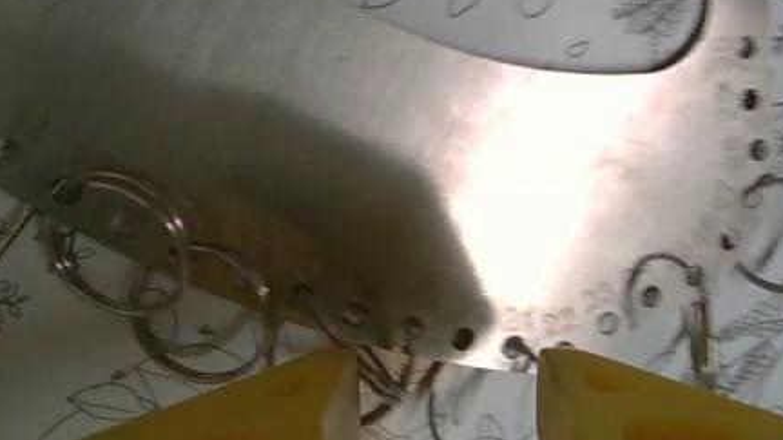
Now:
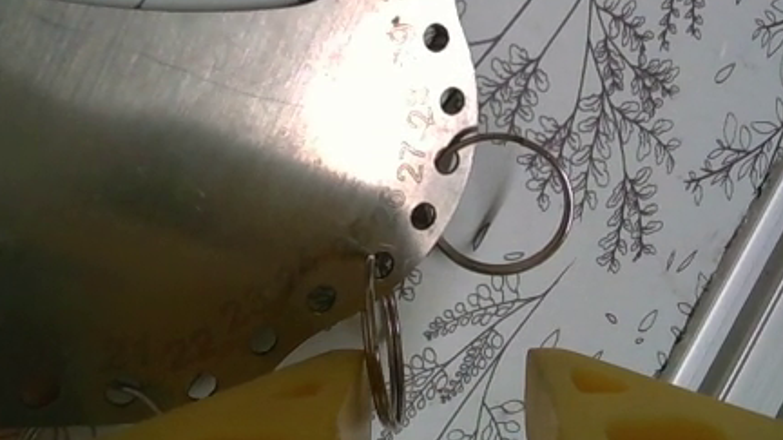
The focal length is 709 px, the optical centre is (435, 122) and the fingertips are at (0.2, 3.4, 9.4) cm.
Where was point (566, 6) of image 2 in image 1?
out of view
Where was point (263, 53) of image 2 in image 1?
[628, 105]
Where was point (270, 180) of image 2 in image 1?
[625, 200]
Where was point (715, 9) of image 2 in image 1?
out of view
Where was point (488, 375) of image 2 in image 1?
[762, 381]
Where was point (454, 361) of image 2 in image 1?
[734, 364]
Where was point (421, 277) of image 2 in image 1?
[720, 289]
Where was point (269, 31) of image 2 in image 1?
[633, 90]
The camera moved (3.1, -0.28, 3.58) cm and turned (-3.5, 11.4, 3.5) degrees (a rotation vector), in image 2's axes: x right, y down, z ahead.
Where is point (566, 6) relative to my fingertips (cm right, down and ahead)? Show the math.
In image 1: out of view, so can't triangulate
Estimated depth ~ 11.5 cm
Right of the camera = (x - centre x) * depth / focal length = (566 - 435) * 11.5 / 709 = 2.1 cm
Down from the camera = (y - centre y) * depth / focal length = (6 - 122) * 11.5 / 709 = -1.9 cm
From the fingertips = (right, down, depth) - fingertips = (2.1, -1.9, 11.5) - (0.2, 3.4, 9.4) = (1.9, -5.3, 2.1) cm
If I closed now, would that point be between the fingertips? no
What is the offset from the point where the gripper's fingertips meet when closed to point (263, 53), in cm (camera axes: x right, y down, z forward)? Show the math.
In image 1: (628, 105)
Lens distortion: small
Without the rotation = (628, 105) rotated by (3.5, -11.4, -3.5) degrees = (480, 56)
Shift in x = 480 - 263 = 217 px
Pixels from centre = 480 - 435 = 45 px
Depth = (focal length * move right - pixels from centre * move ahead) / shift = (709 * 3.1 - 45 * 3.58) / 217 = (2197.9 - 161.1) / 217 = 2036.8 / 217 = 9.4 cm
Right of the camera = (x - centre x) * depth / focal length = (263 - 435) * 9.4 / 709 = -2.3 cm
Down from the camera = (y - centre y) * depth / focal length = (53 - 122) * 9.4 / 709 = -0.9 cm
From the fingertips = (right, down, depth) - fingertips = (-2.3, -0.9, 9.4) - (0.2, 3.4, 9.4) = (-2.5, -4.3, 0.0) cm
If I closed now, would that point be between the fingertips? no
